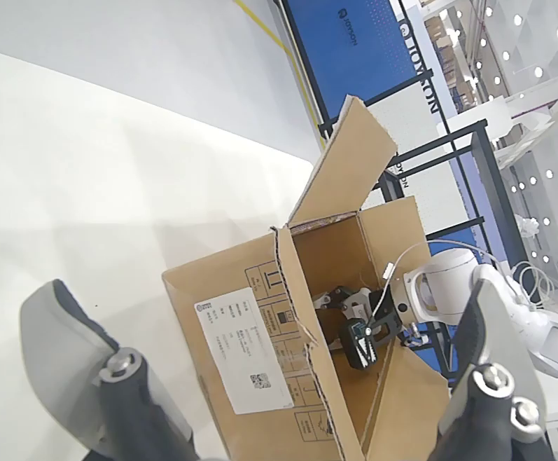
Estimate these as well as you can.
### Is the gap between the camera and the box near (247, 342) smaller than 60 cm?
Yes

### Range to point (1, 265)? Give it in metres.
0.249 m

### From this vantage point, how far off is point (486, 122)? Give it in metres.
0.982 m

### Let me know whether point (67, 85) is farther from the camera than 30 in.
No

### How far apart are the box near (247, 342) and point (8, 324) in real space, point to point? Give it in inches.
6.9 in

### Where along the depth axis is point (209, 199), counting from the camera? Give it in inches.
19.5 in

